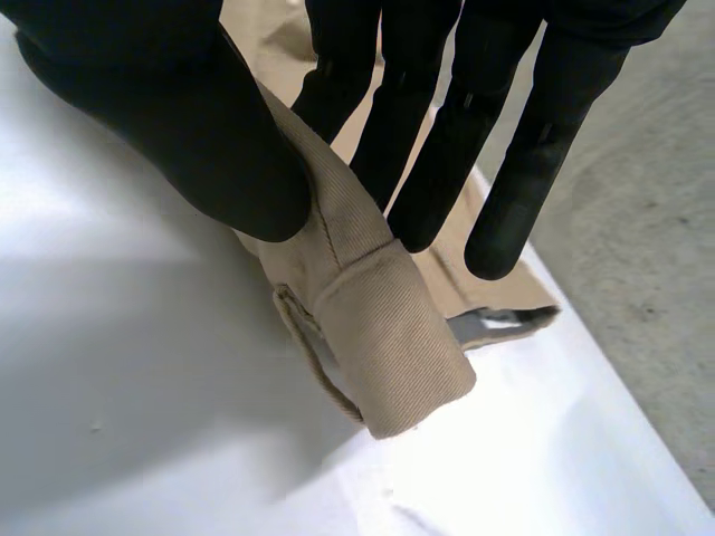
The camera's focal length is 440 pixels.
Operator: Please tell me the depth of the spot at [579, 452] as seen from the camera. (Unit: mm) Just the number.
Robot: 328
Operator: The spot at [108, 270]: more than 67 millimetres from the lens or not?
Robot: Yes
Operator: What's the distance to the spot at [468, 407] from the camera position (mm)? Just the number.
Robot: 255
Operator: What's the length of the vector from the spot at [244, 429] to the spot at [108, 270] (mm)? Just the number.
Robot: 70
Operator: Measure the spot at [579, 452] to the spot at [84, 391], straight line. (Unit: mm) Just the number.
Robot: 338
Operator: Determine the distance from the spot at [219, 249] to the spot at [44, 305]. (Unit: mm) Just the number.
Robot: 70
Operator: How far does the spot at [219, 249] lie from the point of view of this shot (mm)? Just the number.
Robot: 186
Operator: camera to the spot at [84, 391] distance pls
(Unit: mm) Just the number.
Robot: 122
